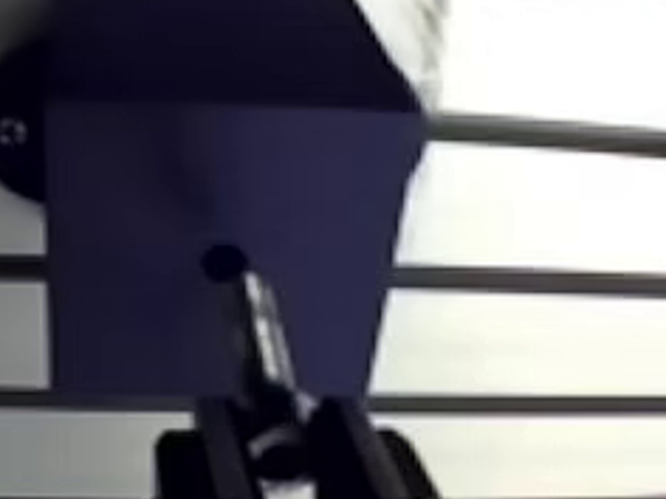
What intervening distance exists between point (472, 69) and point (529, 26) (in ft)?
0.064

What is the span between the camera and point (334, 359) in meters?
0.246

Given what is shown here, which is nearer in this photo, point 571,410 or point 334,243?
point 334,243

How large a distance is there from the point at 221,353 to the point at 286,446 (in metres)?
0.070

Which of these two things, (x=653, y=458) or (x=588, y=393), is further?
(x=653, y=458)

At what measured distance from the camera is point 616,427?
37.5 centimetres

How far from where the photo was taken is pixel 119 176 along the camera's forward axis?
0.213 metres

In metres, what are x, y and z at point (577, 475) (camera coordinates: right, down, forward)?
(0.091, 0.080, 0.385)

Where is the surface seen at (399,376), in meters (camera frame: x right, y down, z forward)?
(0.022, 0.040, 0.346)

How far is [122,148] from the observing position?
21.0cm

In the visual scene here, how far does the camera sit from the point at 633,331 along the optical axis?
352 millimetres

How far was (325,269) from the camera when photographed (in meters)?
0.233

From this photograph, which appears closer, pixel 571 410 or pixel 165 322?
pixel 165 322

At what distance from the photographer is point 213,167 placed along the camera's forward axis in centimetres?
21.6

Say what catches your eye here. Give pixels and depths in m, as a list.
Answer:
- dark block (170,102): 0.207 m

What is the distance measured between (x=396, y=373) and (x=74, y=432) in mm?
106

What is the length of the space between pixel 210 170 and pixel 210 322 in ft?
0.124

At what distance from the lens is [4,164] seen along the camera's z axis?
26.9 cm
